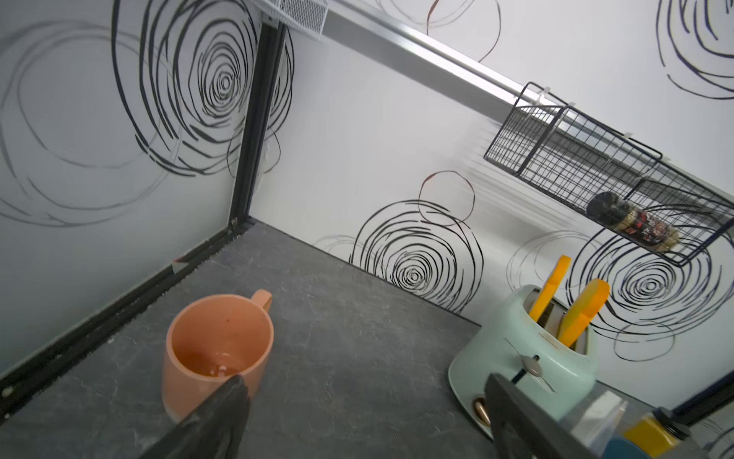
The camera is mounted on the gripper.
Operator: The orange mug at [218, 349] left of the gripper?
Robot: Yes
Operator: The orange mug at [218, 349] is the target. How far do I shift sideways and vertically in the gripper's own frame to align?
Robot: 0.163 meters left, 0.151 meters down
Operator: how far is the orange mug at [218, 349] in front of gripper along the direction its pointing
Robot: Around 0.138 meters
